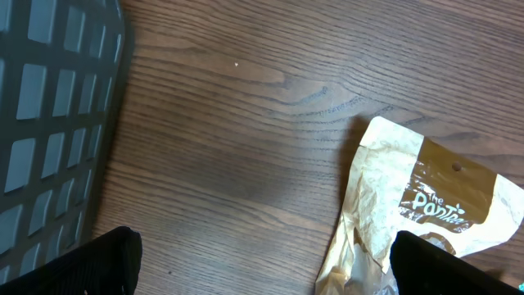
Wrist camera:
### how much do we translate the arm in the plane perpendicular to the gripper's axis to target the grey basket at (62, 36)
You'd go 10.1 centimetres to the left and 6.4 centimetres up.

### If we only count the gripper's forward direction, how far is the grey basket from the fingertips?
Around 7.4 centimetres to go.

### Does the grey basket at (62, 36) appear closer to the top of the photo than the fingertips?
Yes.

